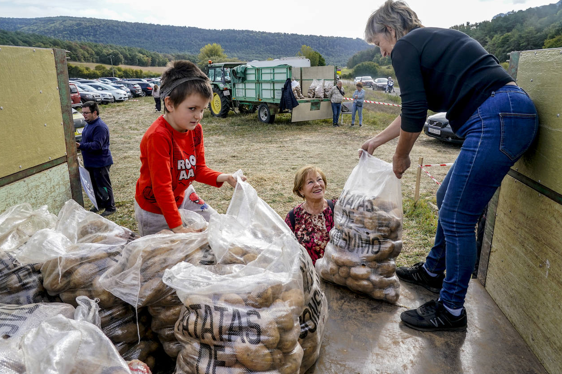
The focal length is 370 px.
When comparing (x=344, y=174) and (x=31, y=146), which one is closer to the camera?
(x=31, y=146)

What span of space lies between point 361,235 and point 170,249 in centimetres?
108

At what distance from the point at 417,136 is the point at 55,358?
161cm

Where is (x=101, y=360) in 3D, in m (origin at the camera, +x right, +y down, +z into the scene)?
(-0.50, 0.49, 1.04)

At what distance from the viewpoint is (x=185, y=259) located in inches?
61.5

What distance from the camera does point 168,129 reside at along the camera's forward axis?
1.94m

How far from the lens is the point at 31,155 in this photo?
6.74 feet

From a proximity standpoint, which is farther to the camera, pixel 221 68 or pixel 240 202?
pixel 221 68

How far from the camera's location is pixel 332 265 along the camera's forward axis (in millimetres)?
2209

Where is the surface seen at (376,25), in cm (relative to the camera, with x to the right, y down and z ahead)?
(49, -84, 190)

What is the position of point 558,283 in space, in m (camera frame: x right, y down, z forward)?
(1.14, 0.40, 1.51)

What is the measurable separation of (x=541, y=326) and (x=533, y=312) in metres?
0.08

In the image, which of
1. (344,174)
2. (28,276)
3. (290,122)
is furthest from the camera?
(290,122)

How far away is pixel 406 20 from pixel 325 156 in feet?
19.3

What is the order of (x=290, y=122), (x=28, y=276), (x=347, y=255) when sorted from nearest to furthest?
(x=28, y=276)
(x=347, y=255)
(x=290, y=122)

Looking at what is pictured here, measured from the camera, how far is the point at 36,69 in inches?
82.7

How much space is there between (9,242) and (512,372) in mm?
2173

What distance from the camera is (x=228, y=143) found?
924 centimetres

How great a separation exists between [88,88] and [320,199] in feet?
80.6

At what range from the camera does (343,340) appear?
1722 mm

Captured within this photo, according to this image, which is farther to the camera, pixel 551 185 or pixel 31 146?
pixel 31 146

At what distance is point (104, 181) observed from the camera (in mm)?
4654

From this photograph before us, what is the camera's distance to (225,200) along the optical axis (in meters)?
4.91
